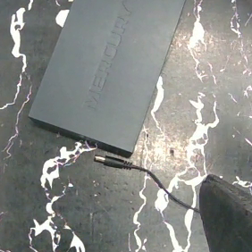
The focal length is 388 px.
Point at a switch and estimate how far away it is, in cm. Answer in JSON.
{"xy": [108, 55], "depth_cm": 35.0}
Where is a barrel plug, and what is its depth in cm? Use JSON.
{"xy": [112, 162], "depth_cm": 35.7}
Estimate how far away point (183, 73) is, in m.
0.369
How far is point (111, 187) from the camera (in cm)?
35.7
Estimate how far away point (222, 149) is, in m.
0.356
